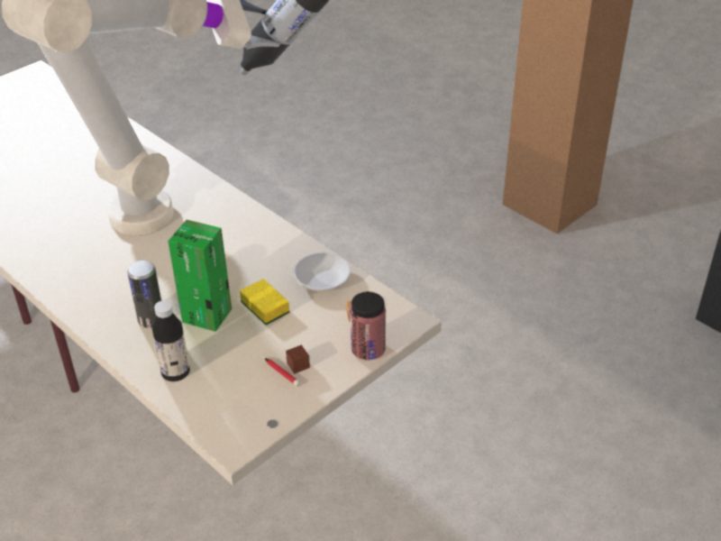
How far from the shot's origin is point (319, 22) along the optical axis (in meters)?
4.940

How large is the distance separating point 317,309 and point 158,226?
0.435 metres

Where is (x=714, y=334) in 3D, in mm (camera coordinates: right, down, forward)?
(1148, 206, 3258)

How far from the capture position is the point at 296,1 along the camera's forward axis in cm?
222.9

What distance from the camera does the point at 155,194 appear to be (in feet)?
7.025

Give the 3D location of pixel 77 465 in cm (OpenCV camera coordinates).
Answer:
(-81.1, 56.0, 288.1)

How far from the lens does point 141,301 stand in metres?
1.900

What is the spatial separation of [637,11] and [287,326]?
3.682 meters

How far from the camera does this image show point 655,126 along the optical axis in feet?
13.769

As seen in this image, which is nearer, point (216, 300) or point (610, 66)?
point (216, 300)

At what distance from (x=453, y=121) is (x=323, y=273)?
2.323 m

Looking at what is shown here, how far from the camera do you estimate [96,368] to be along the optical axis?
3173 millimetres

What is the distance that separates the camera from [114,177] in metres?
2.099

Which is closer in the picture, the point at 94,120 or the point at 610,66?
the point at 94,120

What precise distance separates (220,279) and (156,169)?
351mm

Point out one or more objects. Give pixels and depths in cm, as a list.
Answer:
- sponge [264, 301]: 195.9 cm
- can [144, 291]: 188.5 cm

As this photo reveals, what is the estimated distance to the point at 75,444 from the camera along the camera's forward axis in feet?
9.650

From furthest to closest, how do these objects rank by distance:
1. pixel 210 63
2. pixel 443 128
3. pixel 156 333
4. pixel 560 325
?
pixel 210 63
pixel 443 128
pixel 560 325
pixel 156 333
